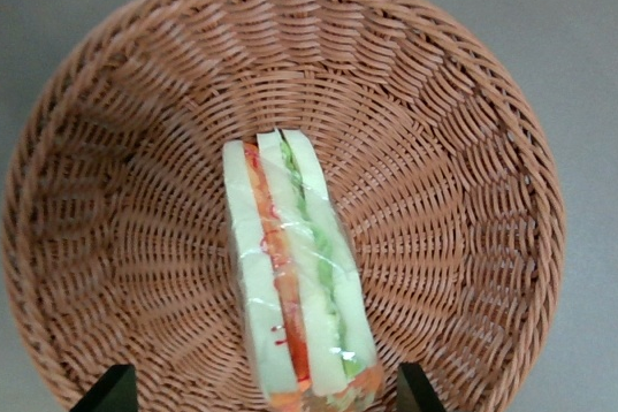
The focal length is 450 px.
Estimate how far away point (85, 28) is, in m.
0.261
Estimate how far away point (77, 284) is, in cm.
25.3
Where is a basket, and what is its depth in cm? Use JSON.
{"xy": [425, 131], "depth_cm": 26.2}
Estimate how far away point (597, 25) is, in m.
0.262
